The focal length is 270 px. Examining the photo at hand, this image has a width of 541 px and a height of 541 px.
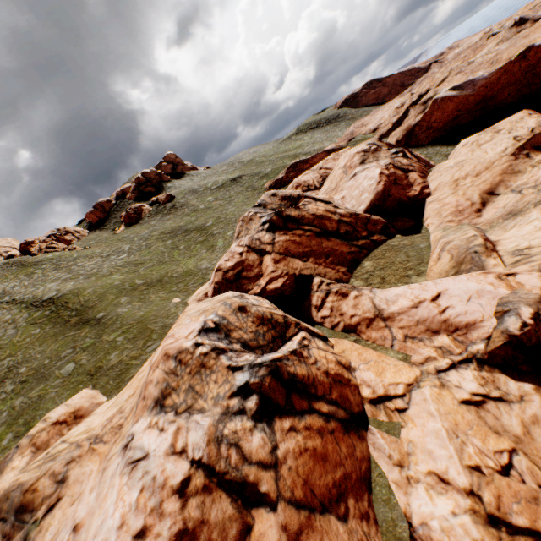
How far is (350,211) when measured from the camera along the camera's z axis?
2531 cm

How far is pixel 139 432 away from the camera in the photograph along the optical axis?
10.2 metres

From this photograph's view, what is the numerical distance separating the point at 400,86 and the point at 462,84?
4596cm

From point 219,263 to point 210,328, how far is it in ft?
31.8

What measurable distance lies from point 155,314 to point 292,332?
55.4ft

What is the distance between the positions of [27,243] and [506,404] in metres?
75.0

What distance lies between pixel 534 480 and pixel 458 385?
360 cm

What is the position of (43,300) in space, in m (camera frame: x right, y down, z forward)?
(-28.29, 3.74, 33.72)

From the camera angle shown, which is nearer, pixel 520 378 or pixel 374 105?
pixel 520 378

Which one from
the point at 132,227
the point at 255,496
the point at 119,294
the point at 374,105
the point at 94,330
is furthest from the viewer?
the point at 374,105

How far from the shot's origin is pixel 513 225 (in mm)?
18391

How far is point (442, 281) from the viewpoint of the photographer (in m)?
15.9

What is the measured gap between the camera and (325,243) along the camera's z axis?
2298cm

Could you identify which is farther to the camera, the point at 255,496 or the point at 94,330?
the point at 94,330

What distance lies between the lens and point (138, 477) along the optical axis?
841 cm

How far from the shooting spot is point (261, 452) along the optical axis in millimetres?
9148

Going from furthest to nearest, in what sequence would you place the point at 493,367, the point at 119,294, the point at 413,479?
the point at 119,294 > the point at 493,367 > the point at 413,479

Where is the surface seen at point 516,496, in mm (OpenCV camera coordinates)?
(7915, 7288, 8719)

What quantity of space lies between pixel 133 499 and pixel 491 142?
124ft

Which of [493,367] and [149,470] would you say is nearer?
[149,470]

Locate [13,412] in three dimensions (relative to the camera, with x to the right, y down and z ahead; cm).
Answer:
(-1995, 1098, 2097)

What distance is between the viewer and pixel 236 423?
9680mm

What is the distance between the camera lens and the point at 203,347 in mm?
12195
